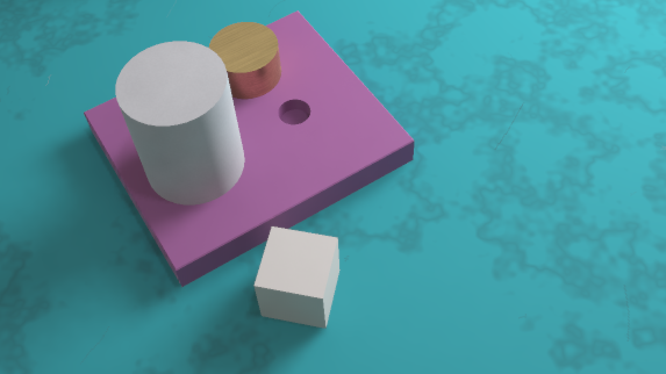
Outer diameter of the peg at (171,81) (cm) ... 4.3
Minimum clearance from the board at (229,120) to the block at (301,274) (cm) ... 1.0
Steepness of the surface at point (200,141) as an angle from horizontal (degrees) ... 90
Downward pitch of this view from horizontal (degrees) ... 56
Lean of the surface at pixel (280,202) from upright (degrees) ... 90
